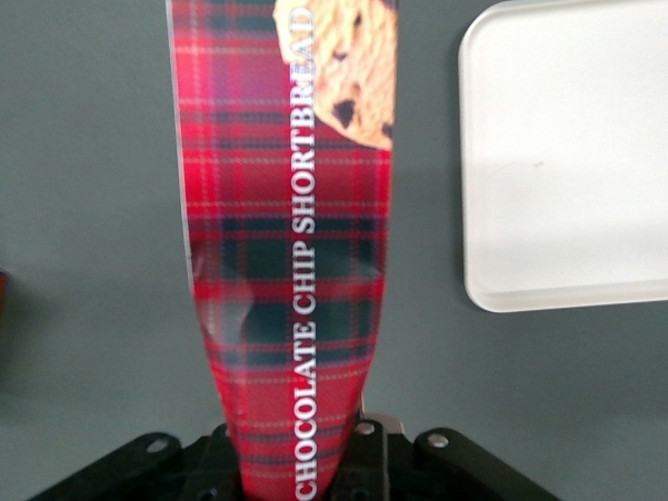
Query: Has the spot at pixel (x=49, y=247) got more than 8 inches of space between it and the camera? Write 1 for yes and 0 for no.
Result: 1
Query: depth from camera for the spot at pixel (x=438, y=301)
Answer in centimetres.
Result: 40.6 centimetres
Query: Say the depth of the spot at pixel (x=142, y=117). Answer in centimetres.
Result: 37.1 centimetres
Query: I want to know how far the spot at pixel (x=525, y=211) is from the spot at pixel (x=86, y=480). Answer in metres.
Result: 0.367 metres
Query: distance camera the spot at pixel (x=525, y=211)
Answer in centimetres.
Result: 37.5 centimetres
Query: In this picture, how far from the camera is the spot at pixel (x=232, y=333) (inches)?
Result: 3.2 inches
